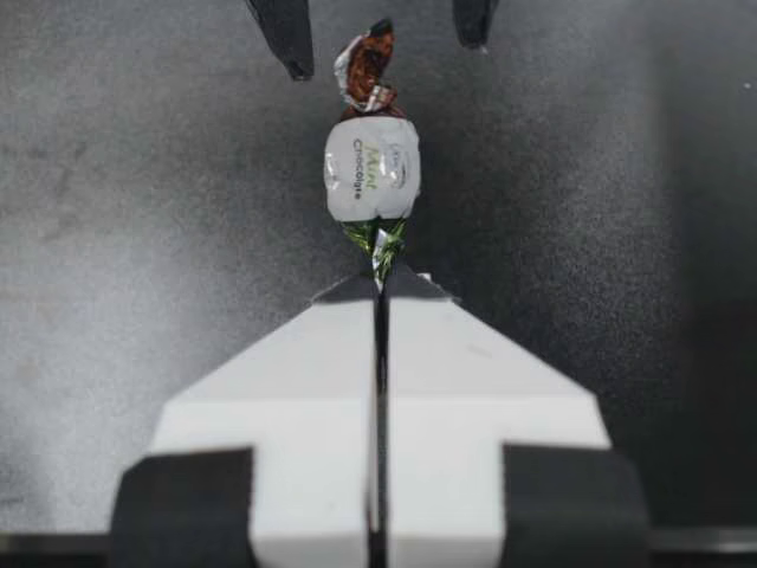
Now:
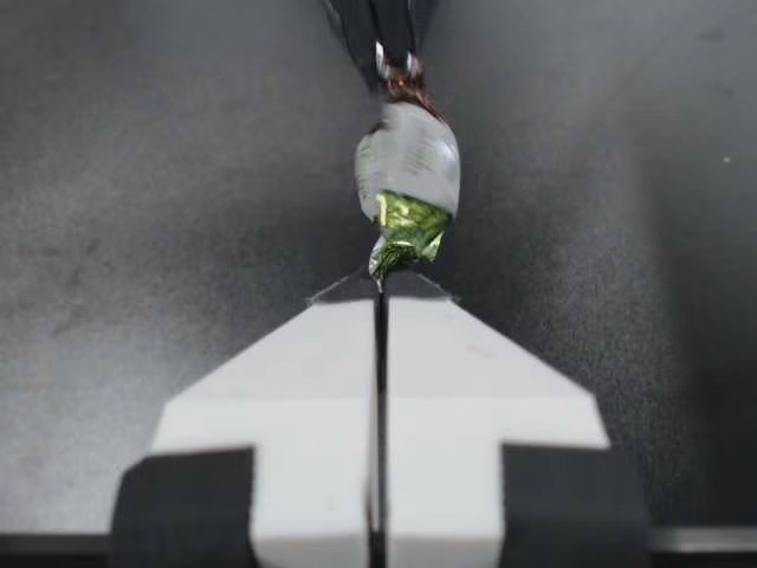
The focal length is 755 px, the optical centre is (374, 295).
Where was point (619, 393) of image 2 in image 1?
[617, 326]
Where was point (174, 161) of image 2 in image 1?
[165, 58]
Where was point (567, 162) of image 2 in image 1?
[581, 80]
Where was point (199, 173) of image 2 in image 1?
[192, 73]
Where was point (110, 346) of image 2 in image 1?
[103, 257]
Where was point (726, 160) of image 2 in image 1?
[747, 85]
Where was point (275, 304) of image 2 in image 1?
[272, 220]
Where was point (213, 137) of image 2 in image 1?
[207, 34]
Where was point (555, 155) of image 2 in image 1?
[569, 71]
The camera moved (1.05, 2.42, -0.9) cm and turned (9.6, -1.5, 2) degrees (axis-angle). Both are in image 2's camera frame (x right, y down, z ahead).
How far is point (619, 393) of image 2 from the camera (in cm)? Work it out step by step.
Match in image 1: (617, 326)
Lens distortion: small
Without the rotation = (617, 326) rotated by (-9.6, 1.5, -2) degrees = (647, 446)
Shift in y = 446 - 393 = 53 px
Pixels from centre = 446 - 295 = 151 px
Depth = (focal length × move down - pixels from centre × move ahead) / shift = (755 × 2.42 - 151 × (-0.9)) / 53 = (1827.1 - (-135.9)) / 53 = 1963 / 53 = 37.0 cm
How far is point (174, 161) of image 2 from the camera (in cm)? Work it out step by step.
Match in image 1: (165, 58)
Lens distortion: small
Without the rotation = (165, 58) rotated by (-9.6, 1.5, -2) degrees = (188, 199)
Shift in y = 199 - 161 = 38 px
Pixels from centre = 199 - 295 = -96 px
Depth = (focal length × move down - pixels from centre × move ahead) / shift = (755 × 2.42 - (-96) × (-0.9)) / 38 = (1827.1 - 86.4) / 38 = 1740.7 / 38 = 45.8 cm
